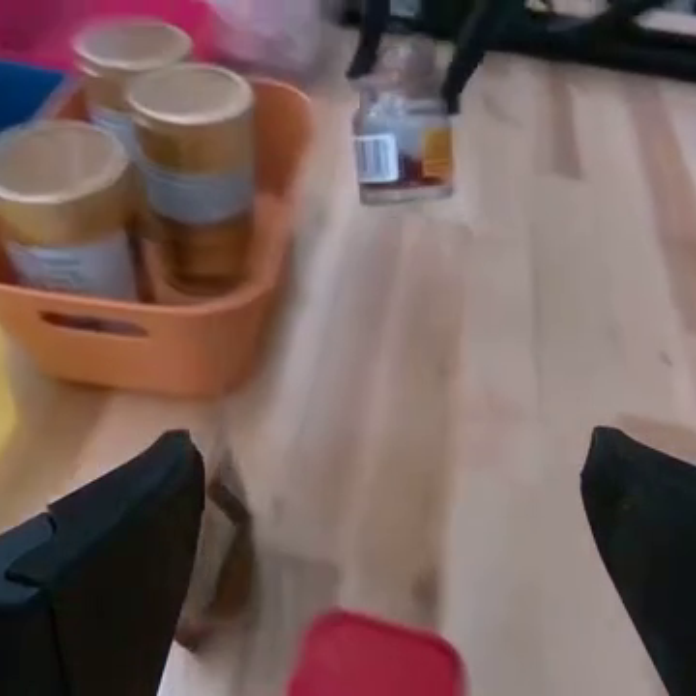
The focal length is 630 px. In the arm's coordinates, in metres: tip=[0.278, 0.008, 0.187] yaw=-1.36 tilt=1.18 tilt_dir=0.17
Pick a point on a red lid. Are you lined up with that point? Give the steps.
Red lid: at (370, 658)
Where the gripper would land if it went straight down: (344, 668)
Gap right in the image ~ 0.008 m
Gap up in the image ~ 0.002 m
Image right, in the arm's axes = (cos(yaw), sin(yaw)) = (cos(-1.36), sin(-1.36)) = (0.209, -0.978)
Image up, in the arm's axes = (-sin(yaw), cos(yaw)) = (0.978, 0.209)
Move = gap right * image right + gap up * image up = 0.008 * (0.209, -0.978) + 0.002 * (0.978, 0.209) = (0.004, -0.007) m
Target = tip + move = (0.278, 0.008) + (0.004, -0.007) = (0.282, 0.001) m
Length of the move = sqrt(0.004**2 + (-0.007)**2) = 0.008 m
Lined up (within 0.02 m)? 0.008 < 0.02, so yes
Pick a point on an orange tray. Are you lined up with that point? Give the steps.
Orange tray: at (184, 354)
Where the gripper would land if it went straight down: (344, 668)
Gap right in the image ~ -0.070 m
Gap up in the image ~ 0.143 m
Image right, in the arm's axes = (cos(yaw), sin(yaw)) = (cos(-1.36), sin(-1.36)) = (0.209, -0.978)
Image up, in the arm's axes = (-sin(yaw), cos(yaw)) = (0.978, 0.209)
Move = gap right * image right + gap up * image up = -0.070 * (0.209, -0.978) + 0.143 * (0.978, 0.209) = (0.125, 0.098) m
Target = tip + move = (0.278, 0.008) + (0.125, 0.098) = (0.403, 0.106) m
Length of the move = sqrt(0.125**2 + 0.098**2) = 0.159 m
Lined up (within 0.02 m)? 0.159 >= 0.02, so no
